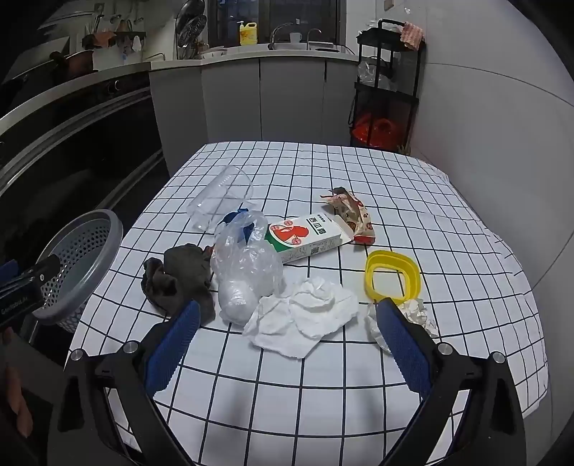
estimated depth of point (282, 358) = 18.5 centimeters.
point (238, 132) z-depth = 120.5 centimeters.
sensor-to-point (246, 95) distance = 103.8 centimeters.
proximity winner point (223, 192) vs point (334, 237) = Point (334, 237).
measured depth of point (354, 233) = 27.9 centimeters.
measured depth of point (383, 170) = 47.0 centimeters.
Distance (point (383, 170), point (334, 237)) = 31.0 centimeters.
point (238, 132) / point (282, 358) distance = 133.0 centimeters.
